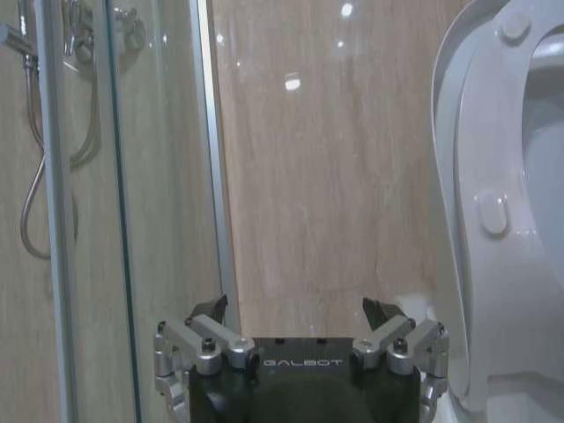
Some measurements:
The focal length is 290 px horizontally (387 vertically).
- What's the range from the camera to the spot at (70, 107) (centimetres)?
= 31.3
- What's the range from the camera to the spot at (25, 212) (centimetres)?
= 81.7
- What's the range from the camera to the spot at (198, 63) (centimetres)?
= 67.9
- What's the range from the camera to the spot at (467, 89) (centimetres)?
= 35.3
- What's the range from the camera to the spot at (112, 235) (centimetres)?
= 37.6
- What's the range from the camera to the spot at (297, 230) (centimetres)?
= 64.1
